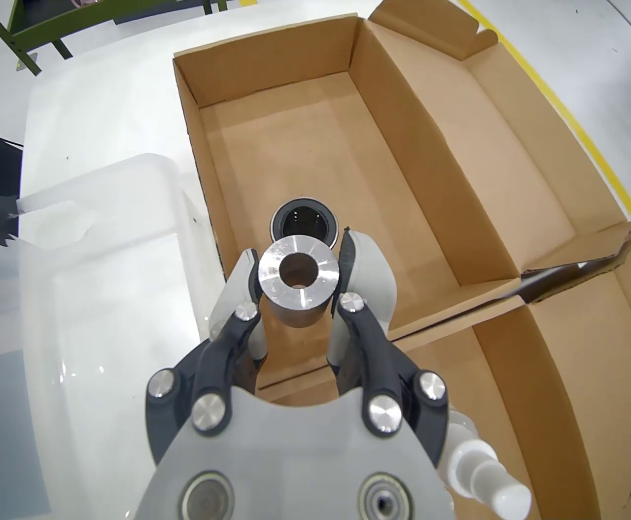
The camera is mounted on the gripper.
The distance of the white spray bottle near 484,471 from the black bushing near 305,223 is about 16 cm.
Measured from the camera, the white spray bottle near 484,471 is 9 cm away.
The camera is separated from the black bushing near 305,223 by 18 cm.
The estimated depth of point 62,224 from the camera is 18 cm.
